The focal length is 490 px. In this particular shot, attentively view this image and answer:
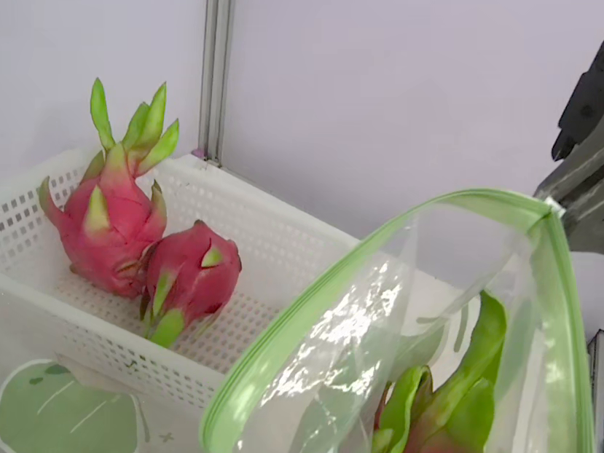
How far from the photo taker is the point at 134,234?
53.4 cm

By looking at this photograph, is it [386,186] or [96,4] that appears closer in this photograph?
[96,4]

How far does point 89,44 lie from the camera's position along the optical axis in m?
0.672

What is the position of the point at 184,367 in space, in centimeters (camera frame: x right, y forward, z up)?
(-9.0, 38.1, -10.4)

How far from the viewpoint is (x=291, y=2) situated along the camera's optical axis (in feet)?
2.569

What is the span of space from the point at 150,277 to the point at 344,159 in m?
0.414

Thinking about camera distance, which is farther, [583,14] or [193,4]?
[193,4]

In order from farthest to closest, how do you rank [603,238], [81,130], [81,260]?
[81,130] → [81,260] → [603,238]

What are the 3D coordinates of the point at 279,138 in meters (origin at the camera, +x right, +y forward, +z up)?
(-0.034, 0.878, 0.135)

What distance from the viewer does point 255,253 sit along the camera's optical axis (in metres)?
0.613

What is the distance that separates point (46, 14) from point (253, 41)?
31.2 centimetres

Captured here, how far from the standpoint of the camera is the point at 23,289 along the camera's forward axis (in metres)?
0.415

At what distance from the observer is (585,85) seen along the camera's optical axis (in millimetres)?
224

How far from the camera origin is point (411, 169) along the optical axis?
0.775 m

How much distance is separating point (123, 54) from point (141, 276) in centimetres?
32.4

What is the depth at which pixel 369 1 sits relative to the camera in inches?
28.45

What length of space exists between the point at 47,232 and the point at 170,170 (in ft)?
0.486

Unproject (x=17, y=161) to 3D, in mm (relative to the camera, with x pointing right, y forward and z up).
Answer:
(-335, 640, 67)

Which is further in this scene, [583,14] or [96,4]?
[96,4]

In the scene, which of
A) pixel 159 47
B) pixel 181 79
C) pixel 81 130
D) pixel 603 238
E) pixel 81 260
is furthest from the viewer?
pixel 181 79

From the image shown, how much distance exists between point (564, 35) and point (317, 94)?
36.0 centimetres

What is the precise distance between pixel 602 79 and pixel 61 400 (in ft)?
1.238

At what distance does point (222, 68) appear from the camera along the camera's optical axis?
0.874 meters
